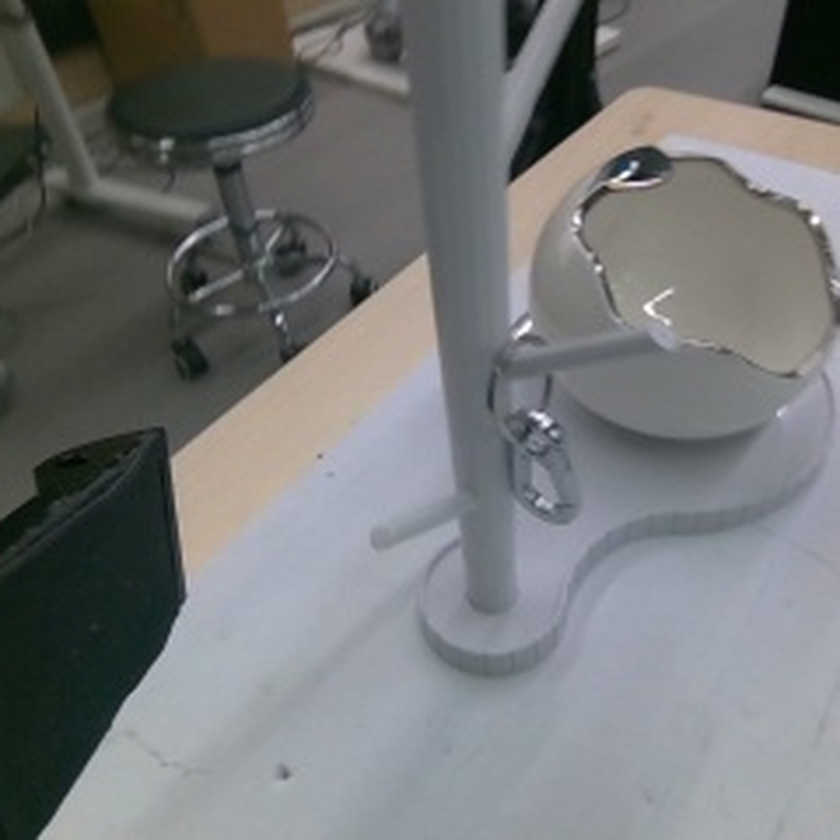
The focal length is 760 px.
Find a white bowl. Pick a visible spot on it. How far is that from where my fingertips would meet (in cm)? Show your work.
Where the fingertips would meet: pixel (530, 470), depth ~ 11.4 cm
White bowl: pixel (673, 246), depth ~ 37.1 cm
Ahead = object depth - fingertip depth = 37.1 - 11.4 = 25.7 cm
Right of the fingertips ~ 9.2 cm
Down from the fingertips ~ -9.2 cm
Distance = sqrt(ahead**2 + right**2 + down**2) = sqrt(25.7**2 + 9.2**2 + (-9.2)**2) = 28.8 cm
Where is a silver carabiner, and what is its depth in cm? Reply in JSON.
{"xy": [533, 428], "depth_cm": 21.9}
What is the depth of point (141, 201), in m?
1.723
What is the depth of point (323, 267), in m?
1.524
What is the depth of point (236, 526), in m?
0.369
